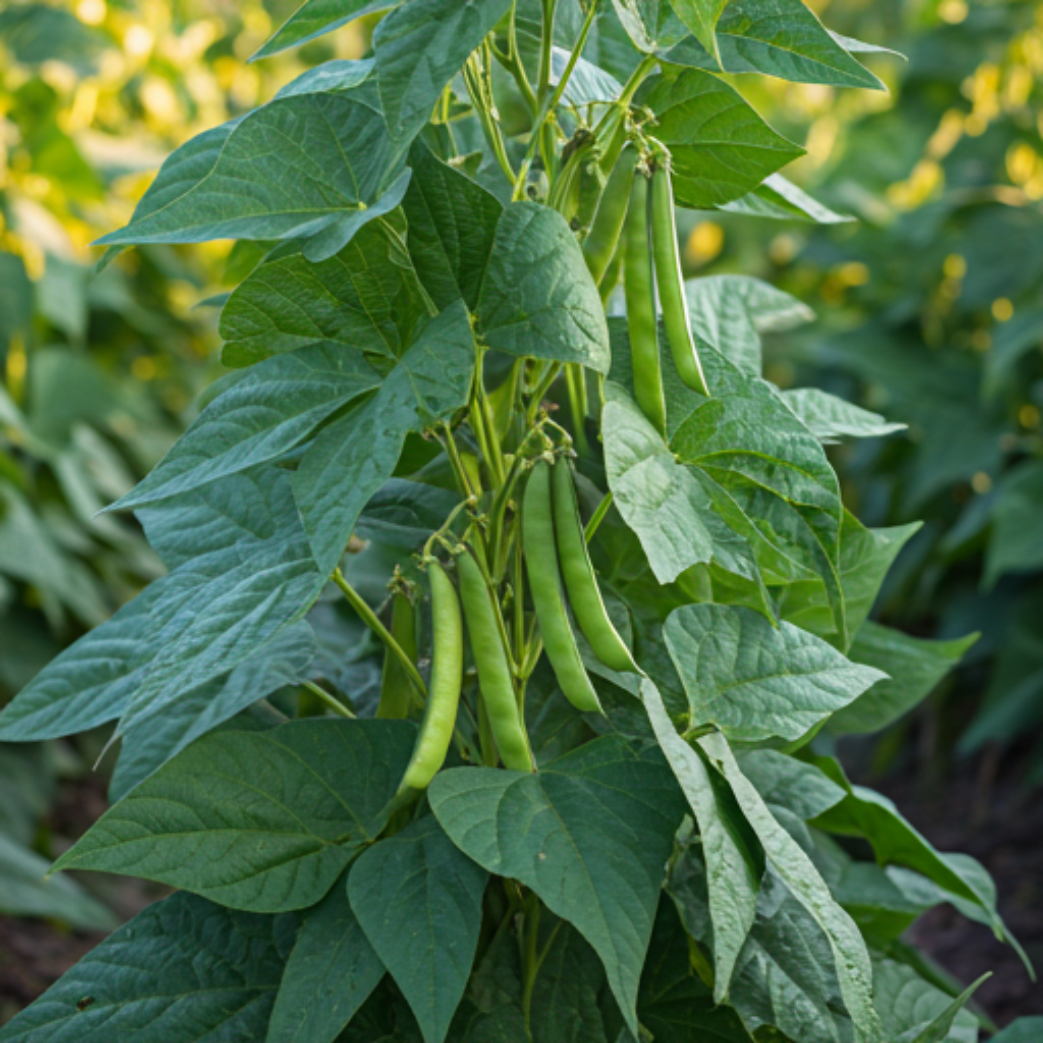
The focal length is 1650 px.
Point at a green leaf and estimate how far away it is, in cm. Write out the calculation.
Position in the image: (255, 811)
Edges: (56, 868), (406, 762)
Size in pixels = √((406 - 56)² + (868 - 762)²) = 366 px
True size ≈ 15.6 cm
Depth = focal length × true size / size in pixels = 1650 × 15.6 / 366 = 70.3 cm
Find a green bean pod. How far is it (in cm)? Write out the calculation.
Position in the image: (642, 308)
Edges: (634, 178), (661, 432)
Size in pixels = √((661 - 634)² + (432 - 178)²) = 255 px
True size ≈ 10.8 cm
Depth = focal length × true size / size in pixels = 1650 × 10.8 / 255 = 69.9 cm
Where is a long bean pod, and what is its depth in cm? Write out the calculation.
Position in the image: (553, 593)
Edges: (532, 469), (577, 707)
Size in pixels = √((577 - 532)² + (707 - 469)²) = 242 px
True size ≈ 10.2 cm
Depth = focal length × true size / size in pixels = 1650 × 10.2 / 242 = 69.5 cm
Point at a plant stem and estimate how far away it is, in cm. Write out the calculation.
Position in the image: (379, 630)
Edges: (335, 569), (426, 697)
Size in pixels = √((426 - 335)² + (697 - 569)²) = 157 px
True size ≈ 7.0 cm
Depth = focal length × true size / size in pixels = 1650 × 7.0 / 157 = 73.6 cm
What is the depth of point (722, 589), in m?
0.789
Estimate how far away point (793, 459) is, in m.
0.671
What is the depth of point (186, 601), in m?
0.669
